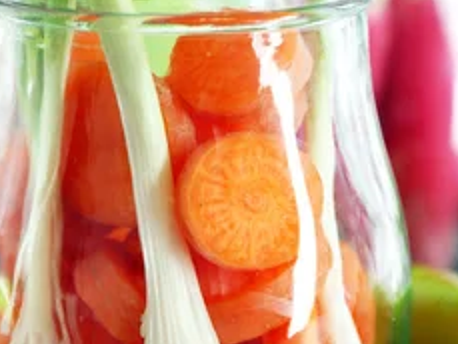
**Question:** Work out how far point x=385, y=269 is from the camera's viewpoint.
**Answer:** ~45.2 cm

**Question:** Quick one: depth of the sliced carrot at x=109, y=149?
**Answer:** ~42.1 cm

**Question:** What is the distance between the camera and the glass bottle at x=233, y=227?
**Answer:** ~41.3 cm

**Question:** From this vantage point, how far off is the radish at x=433, y=99?
**Answer:** ~58.7 cm

**Question:** Which of point x=445, y=187 and point x=181, y=317 is at the greater distance from the camera?
**Answer:** point x=445, y=187

**Question:** what's the real distance the radish at x=433, y=99 to the sliced carrot at x=109, y=149
**Answer:** ~18.2 cm

**Question:** What depth does the camera see point x=379, y=311 at?
**Answer:** ~44.9 cm

